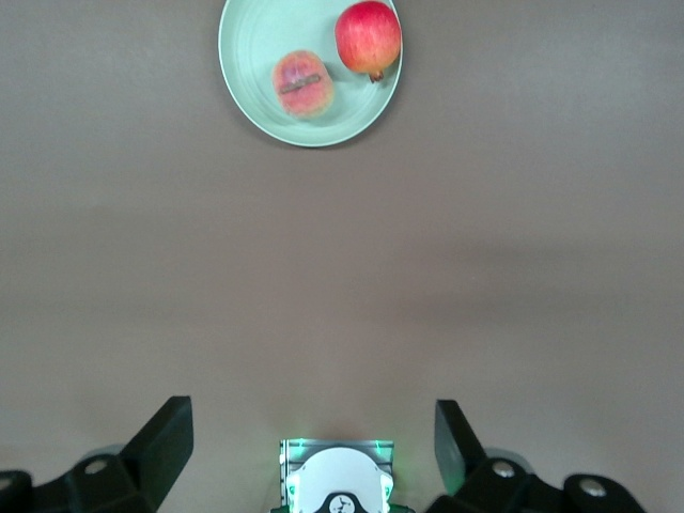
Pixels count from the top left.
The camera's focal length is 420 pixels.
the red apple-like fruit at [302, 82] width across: 6.5 centimetres
